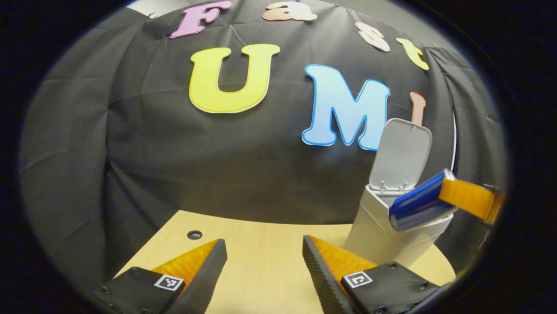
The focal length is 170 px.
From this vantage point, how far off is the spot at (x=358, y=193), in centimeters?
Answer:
approximately 59.3 centimeters
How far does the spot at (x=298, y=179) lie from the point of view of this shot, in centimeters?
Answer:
approximately 57.3 centimeters
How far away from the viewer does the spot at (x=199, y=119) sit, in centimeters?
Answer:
approximately 52.8 centimeters
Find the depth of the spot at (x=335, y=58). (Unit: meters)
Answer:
approximately 0.507 meters
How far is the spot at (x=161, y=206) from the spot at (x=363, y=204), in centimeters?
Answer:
approximately 80.5 centimeters
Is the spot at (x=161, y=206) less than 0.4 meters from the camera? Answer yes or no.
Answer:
no
